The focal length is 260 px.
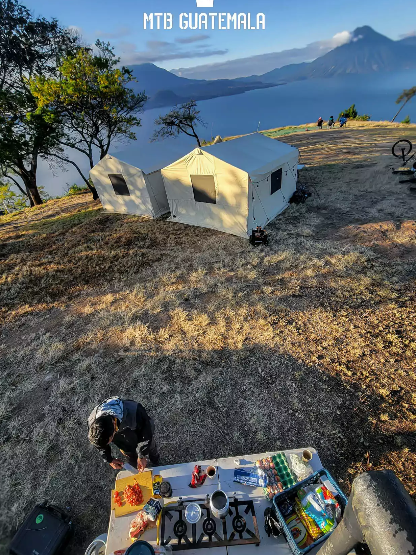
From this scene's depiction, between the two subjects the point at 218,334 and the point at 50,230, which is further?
the point at 50,230

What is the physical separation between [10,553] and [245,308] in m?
4.99

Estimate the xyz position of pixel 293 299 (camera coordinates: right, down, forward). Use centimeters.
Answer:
(204, 54, 623)

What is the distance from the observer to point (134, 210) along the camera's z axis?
11.9 m

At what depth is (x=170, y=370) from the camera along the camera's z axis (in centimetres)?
479

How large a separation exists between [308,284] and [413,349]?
2.51 m

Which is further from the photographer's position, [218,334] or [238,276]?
[238,276]

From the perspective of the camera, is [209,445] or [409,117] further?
[409,117]

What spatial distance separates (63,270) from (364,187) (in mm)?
13109

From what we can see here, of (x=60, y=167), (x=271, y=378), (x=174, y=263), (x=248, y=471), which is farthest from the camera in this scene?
(x=60, y=167)

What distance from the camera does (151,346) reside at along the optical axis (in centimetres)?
532

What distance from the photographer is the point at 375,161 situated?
48.8ft

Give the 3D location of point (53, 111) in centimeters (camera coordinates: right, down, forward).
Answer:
(-786, -845, 1313)

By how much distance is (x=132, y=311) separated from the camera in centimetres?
626

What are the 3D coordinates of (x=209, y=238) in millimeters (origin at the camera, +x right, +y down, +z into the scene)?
(39, -1403, 9402)

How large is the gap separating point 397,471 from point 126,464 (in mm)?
3292

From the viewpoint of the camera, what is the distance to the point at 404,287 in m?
6.21

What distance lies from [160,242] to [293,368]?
6562 millimetres

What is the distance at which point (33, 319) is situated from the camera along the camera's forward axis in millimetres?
6424

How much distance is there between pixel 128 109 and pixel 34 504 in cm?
1790

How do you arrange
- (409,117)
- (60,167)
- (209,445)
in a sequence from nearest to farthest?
(209,445), (60,167), (409,117)

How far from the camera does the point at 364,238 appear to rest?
8.40 metres

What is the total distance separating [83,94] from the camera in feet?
41.4
